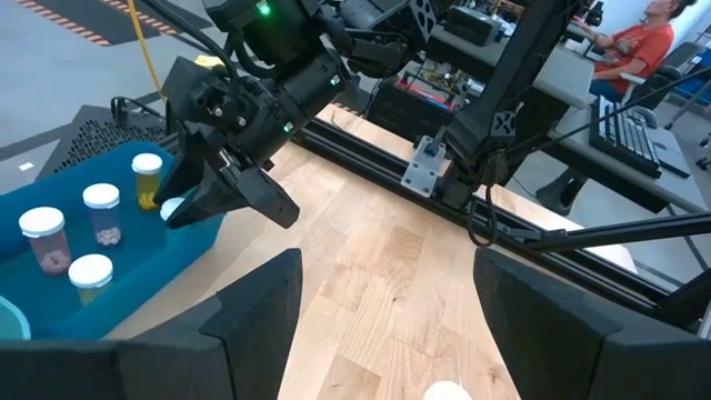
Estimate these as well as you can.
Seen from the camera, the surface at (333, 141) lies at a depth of 604 mm.
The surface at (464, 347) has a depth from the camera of 395 mm.
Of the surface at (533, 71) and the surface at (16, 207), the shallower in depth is the surface at (16, 207).
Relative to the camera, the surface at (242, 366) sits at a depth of 66 mm.
